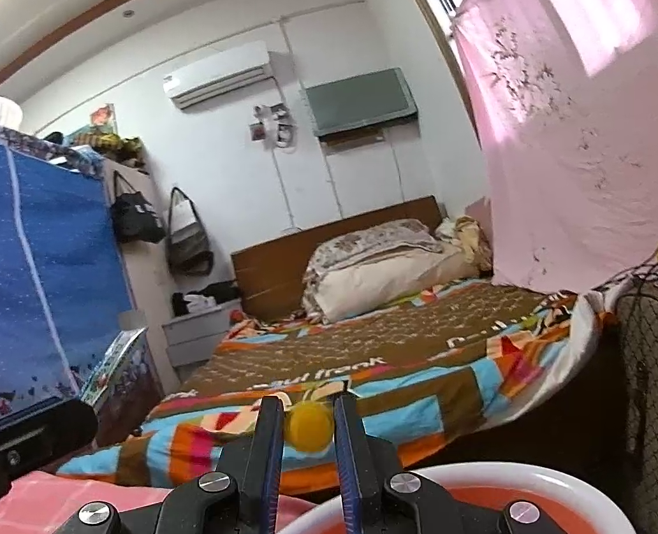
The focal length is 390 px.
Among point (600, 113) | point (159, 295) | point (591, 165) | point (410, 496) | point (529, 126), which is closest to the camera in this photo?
point (410, 496)

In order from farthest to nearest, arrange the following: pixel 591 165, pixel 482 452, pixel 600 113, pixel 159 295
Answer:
pixel 159 295, pixel 591 165, pixel 600 113, pixel 482 452

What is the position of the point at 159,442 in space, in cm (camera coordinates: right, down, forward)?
(-30.2, 31.0, 60.3)

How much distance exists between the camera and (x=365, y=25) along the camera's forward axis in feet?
8.658

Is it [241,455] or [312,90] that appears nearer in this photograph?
[241,455]

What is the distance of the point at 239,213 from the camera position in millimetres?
2668

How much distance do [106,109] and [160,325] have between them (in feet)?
6.418

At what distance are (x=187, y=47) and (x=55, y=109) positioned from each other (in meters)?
1.358

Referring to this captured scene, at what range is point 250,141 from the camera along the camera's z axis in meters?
2.663

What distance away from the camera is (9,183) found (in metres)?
1.107

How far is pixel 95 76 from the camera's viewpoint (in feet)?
8.881

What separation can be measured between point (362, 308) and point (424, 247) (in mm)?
483

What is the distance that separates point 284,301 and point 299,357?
1.144 m

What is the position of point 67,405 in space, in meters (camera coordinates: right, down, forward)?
(-0.091, 0.046, 0.108)

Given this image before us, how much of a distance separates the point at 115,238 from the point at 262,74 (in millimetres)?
1575

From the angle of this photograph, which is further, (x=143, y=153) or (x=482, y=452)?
(x=143, y=153)

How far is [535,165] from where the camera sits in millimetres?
1262

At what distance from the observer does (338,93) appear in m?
2.557

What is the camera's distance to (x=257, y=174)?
2663 mm

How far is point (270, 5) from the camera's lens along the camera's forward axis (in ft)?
8.714

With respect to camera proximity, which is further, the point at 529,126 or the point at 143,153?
the point at 143,153

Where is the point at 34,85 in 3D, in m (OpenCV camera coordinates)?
(-2.713, -1.822, 2.638)

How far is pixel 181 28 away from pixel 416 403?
3.332 m
